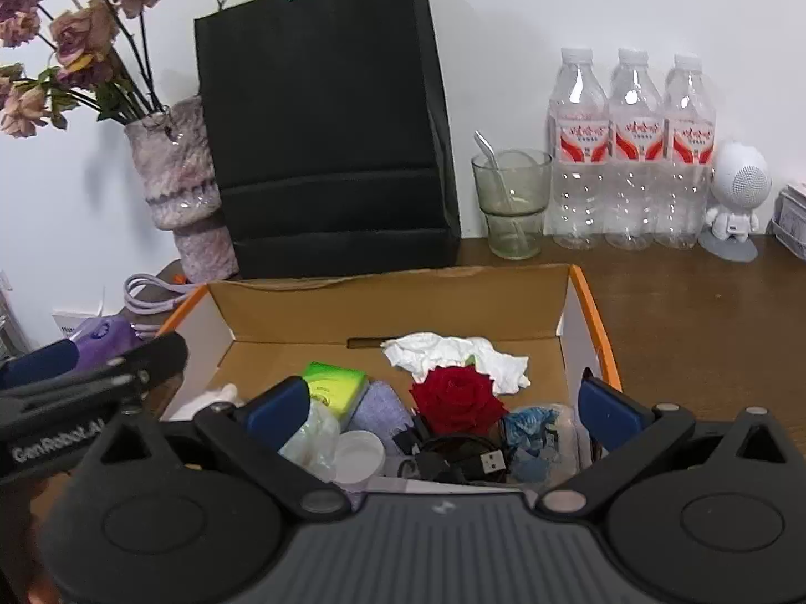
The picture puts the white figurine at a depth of 36.9 cm.
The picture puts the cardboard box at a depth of 37.2 cm.
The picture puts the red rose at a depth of 24.5 cm.
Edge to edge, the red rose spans 4.8 cm.
